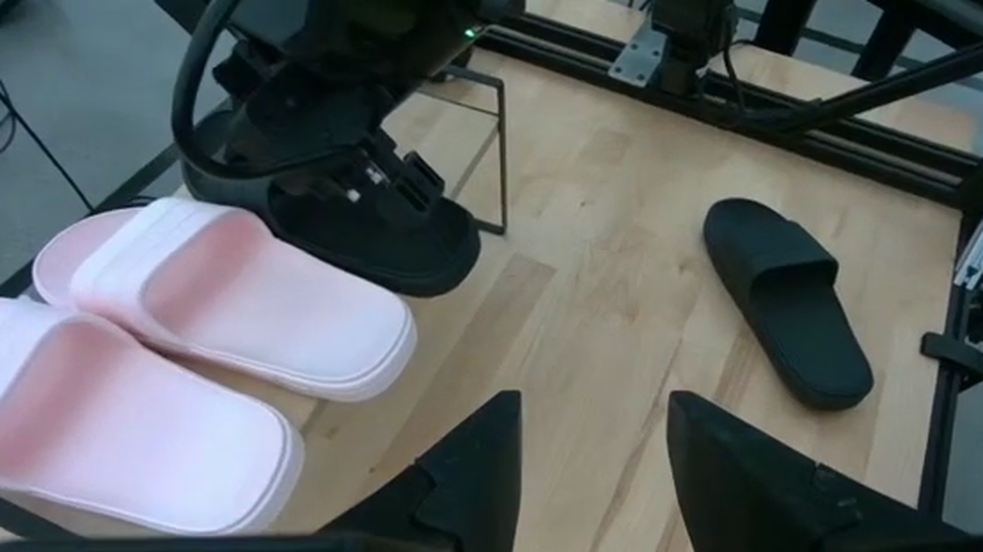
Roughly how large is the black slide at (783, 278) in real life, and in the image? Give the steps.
True span ≈ 23.1 cm
Edges: (736, 200), (858, 402)
Span in pixels = √((858 − 736)² + (402 − 200)²) = 236 px
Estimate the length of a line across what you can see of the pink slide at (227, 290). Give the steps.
True span ≈ 9.4 cm
Edges: (207, 360), (251, 215)
Span in pixels = √((251 − 207)² + (360 − 215)²) = 152 px
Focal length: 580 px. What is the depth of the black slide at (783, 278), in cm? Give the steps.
Depth = focal length × true span ÷ span in pixels = 580 × 23.1 ÷ 236 = 56.8 cm
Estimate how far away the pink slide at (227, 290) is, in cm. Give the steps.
Depth = focal length × true span ÷ span in pixels = 580 × 9.4 ÷ 152 = 35.9 cm
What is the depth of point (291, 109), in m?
0.310
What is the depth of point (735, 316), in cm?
57.0
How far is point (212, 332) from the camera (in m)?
0.339
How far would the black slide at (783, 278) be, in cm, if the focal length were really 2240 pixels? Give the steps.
Depth = focal length × true span ÷ span in pixels = 2240 × 23.1 ÷ 236 = 219.3 cm
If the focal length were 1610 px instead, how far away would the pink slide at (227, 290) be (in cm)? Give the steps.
Depth = focal length × true span ÷ span in pixels = 1610 × 9.4 ÷ 152 = 99.6 cm
